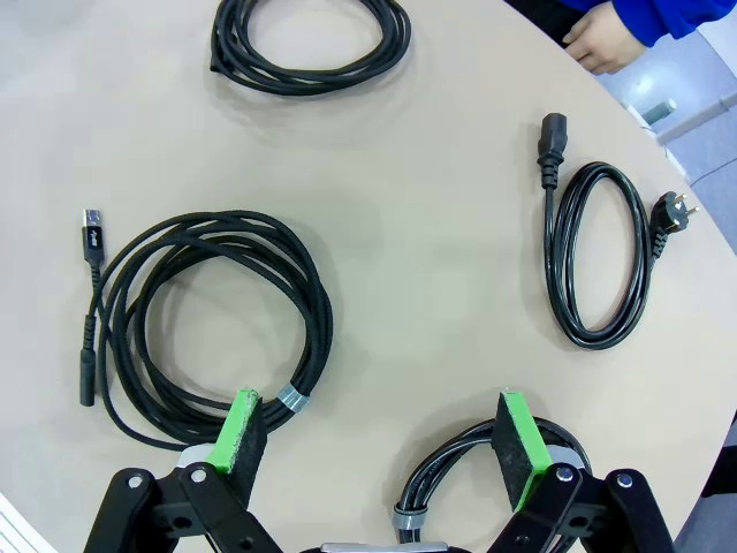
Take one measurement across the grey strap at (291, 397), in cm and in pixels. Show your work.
Real size ≈ 1.6 cm
Opposite edges: (281, 389), (303, 406)
Size in the image = √((303 − 281)² + (406 − 389)²) = 28 px
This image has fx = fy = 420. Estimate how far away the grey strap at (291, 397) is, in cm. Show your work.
Depth = focal length × real size ÷ size in the image = 420 × 1.6 ÷ 28 = 24.0 cm
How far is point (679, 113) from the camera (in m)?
1.250
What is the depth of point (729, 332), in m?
0.310
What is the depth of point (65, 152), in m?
0.230
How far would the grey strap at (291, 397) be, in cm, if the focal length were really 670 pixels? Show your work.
Depth = focal length × real size ÷ size in the image = 670 × 1.6 ÷ 28 = 38.3 cm
